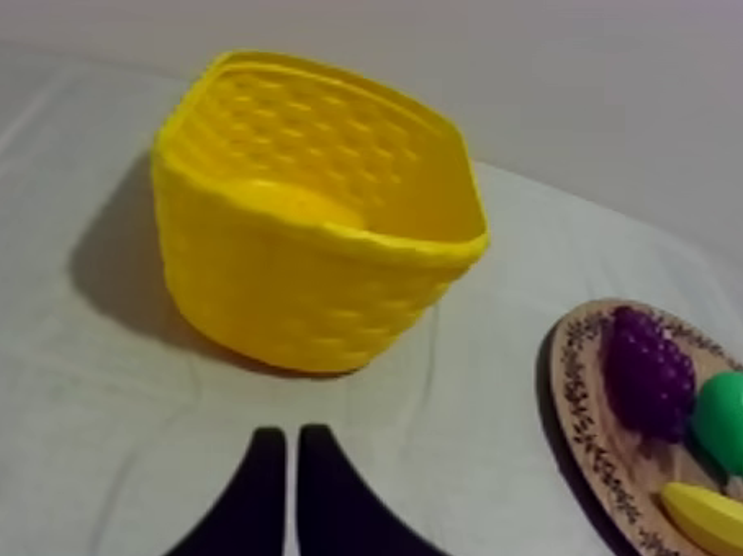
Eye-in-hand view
Left/right direction to push the pear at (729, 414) to the basket at (324, 265): left.
With the board at (630, 463) as the reference, the basket at (324, 265) lies to the left in the picture.
For the basket at (324, 265) versus the board at (630, 463) in the camera frame, the vertical direction is up.
Vertical direction in the photo, the basket at (324, 265) to the pear: down.
